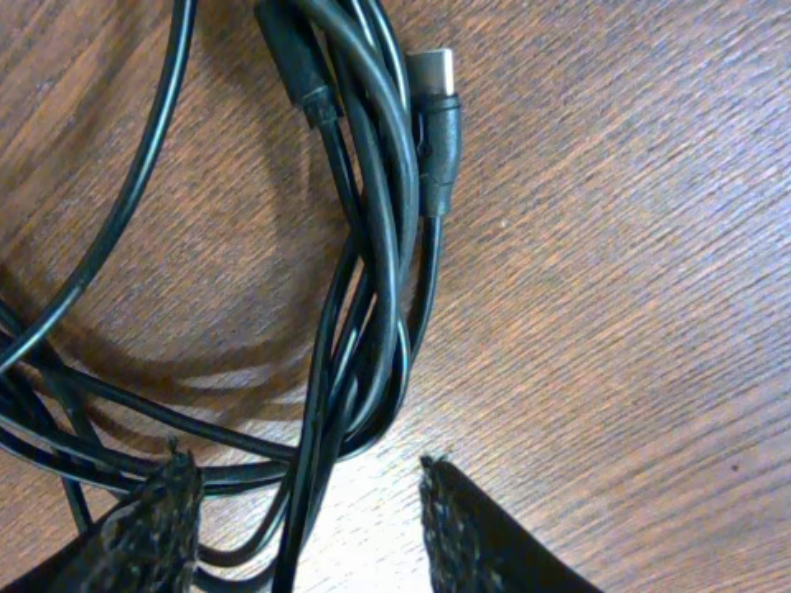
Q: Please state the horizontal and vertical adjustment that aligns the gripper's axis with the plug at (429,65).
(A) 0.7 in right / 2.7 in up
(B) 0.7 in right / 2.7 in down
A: A
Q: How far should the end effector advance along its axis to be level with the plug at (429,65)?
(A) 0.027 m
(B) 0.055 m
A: A
